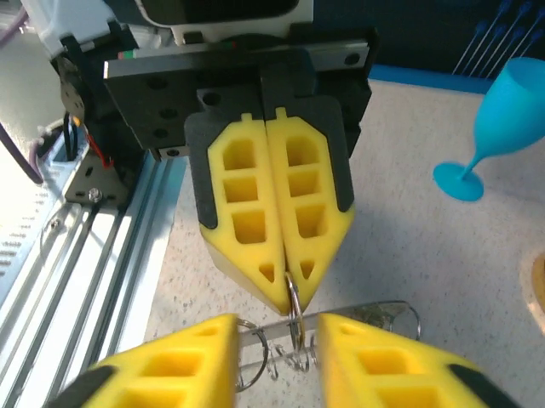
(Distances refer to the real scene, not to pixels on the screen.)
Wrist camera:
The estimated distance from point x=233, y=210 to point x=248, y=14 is 59 mm.
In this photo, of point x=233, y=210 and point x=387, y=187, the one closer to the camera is point x=233, y=210.
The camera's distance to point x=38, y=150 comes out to 416 mm.
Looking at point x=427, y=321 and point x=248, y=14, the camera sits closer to point x=248, y=14.
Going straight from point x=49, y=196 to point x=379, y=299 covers 390 mm.
